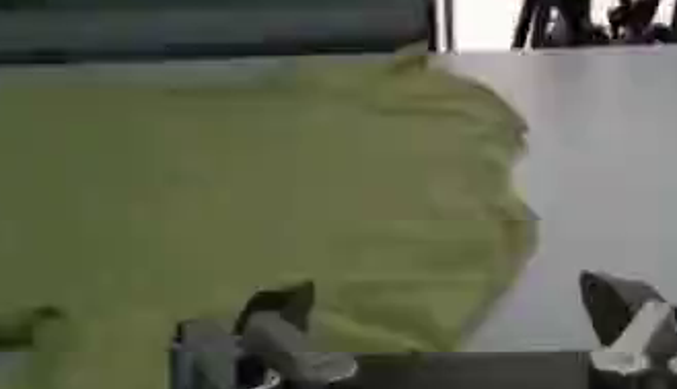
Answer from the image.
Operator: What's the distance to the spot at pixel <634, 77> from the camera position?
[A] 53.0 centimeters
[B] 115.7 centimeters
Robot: [A]
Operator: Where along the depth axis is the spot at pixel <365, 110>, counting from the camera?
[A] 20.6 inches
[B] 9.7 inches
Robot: [A]
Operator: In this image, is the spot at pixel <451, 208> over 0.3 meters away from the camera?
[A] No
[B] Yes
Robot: [B]
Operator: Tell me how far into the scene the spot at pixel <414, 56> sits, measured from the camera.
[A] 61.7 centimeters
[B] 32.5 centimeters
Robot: [A]
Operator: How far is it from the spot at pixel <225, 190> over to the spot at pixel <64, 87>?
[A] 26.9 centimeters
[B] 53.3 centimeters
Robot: [A]
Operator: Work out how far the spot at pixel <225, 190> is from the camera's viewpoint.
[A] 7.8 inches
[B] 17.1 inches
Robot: [B]
